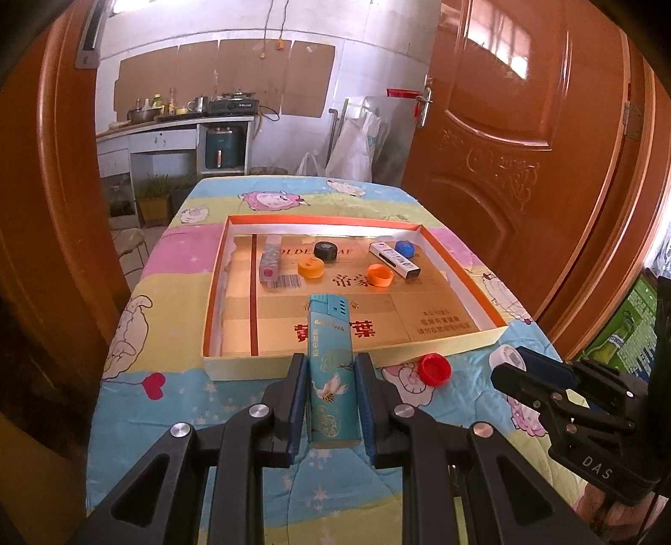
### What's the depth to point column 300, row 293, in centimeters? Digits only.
26.6

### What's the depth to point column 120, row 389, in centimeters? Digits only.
13.9

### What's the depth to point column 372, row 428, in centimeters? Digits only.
7.1

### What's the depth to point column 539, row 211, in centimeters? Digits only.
49.8

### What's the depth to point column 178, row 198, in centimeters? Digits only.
153.1

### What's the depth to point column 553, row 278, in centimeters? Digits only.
47.1

